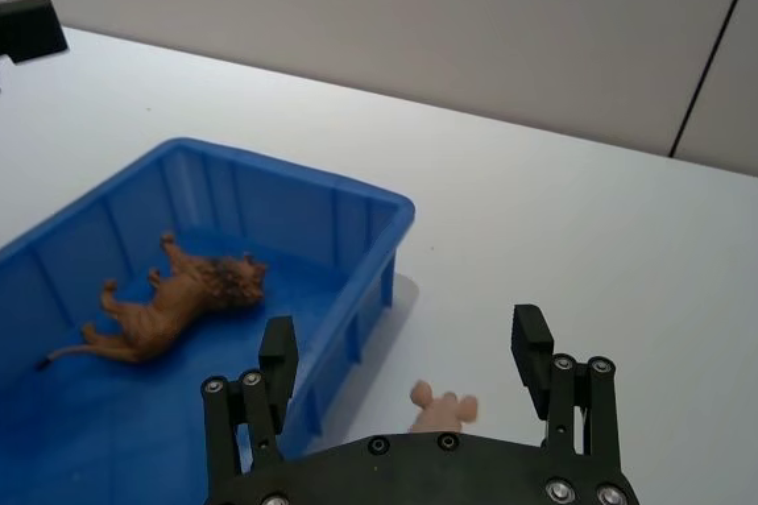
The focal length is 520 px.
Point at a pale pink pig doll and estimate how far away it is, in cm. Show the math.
Position in the image: (443, 409)
Edge pixels: (417, 406), (477, 406)
Size in pixels = 477 - 417 = 60 px
True size: about 2.7 cm
Depth = focal length * true size / size in pixels = 520 * 2.7 / 60 = 23.4 cm
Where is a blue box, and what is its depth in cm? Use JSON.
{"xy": [297, 172], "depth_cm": 32.4}
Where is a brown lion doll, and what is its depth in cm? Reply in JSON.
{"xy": [169, 303], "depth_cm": 28.9}
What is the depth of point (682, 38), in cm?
44.3
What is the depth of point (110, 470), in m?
0.24
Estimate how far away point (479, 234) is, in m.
0.40
